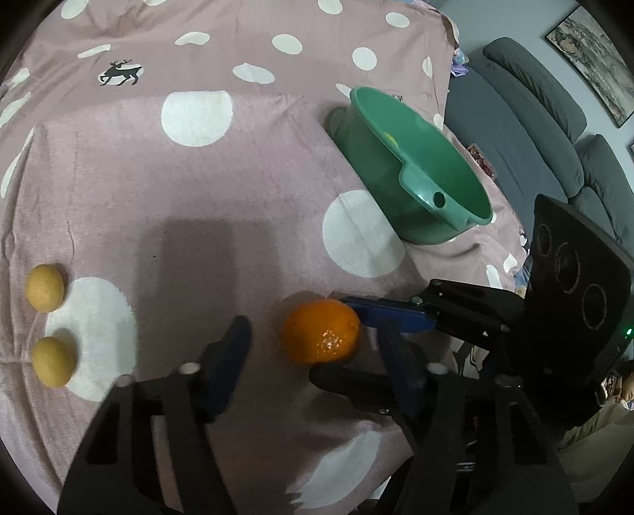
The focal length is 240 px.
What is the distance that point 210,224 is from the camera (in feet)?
0.495

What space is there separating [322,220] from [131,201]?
0.143 m

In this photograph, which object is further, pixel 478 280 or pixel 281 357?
pixel 478 280

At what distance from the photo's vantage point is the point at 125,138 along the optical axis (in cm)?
13.2

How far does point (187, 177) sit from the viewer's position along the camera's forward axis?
0.515ft

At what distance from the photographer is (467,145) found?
58.8 centimetres

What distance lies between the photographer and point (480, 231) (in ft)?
1.266

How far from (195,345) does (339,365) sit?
0.256ft

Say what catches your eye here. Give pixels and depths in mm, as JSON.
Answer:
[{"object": "pink dotted cloth", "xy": [238, 178], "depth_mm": 176}]

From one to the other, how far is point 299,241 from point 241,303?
6.1cm

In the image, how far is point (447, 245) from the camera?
282 millimetres

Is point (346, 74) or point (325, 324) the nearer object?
point (325, 324)

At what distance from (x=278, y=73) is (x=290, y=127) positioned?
208mm

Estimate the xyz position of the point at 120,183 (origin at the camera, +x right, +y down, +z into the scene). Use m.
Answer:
(-0.142, -0.054, 0.125)

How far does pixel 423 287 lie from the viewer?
0.172 meters

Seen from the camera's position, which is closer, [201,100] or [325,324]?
[325,324]

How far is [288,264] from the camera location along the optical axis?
16.2cm

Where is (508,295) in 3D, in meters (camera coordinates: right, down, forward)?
(0.139, 0.027, 0.136)
